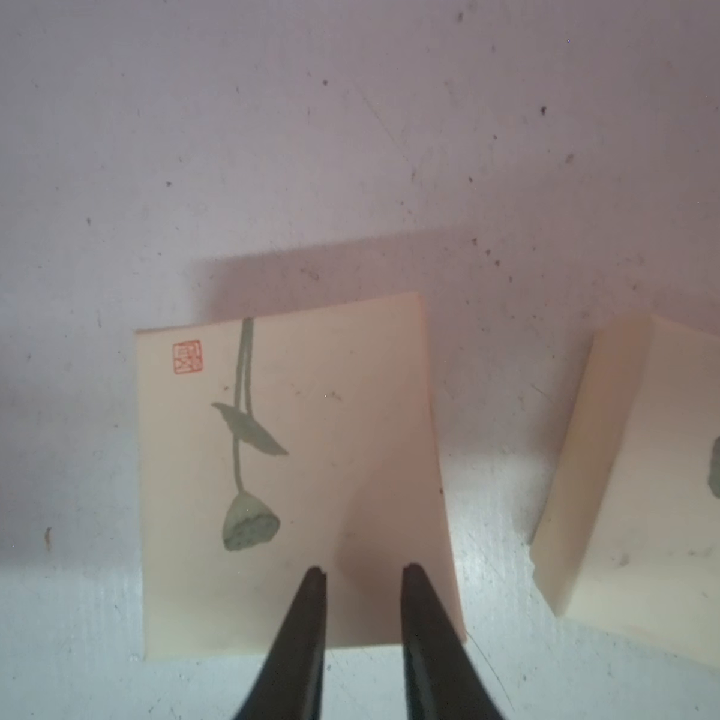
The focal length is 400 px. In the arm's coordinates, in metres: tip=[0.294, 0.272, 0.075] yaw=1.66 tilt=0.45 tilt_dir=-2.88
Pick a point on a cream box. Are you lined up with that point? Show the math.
Cream box: at (292, 474)
Where the gripper would land: (372, 560)
Gap right in the picture: about -0.022 m
Gap up in the picture: about 0.020 m
Picture right, in the arm's axes = (cos(yaw), sin(yaw)) = (cos(1.66), sin(1.66)) = (-0.089, 0.996)
Picture up, in the arm's axes = (-sin(yaw), cos(yaw)) = (-0.996, -0.089)
Move = gap right * picture right + gap up * picture up = -0.022 * (-0.089, 0.996) + 0.020 * (-0.996, -0.089) = (-0.018, -0.024) m
Target = tip + move = (0.294, 0.272) + (-0.018, -0.024) = (0.276, 0.248) m
Length of the move = sqrt((-0.018)^2 + (-0.024)^2) = 0.030 m
Lined up (within 0.02 m)? 0.030 >= 0.02, so no
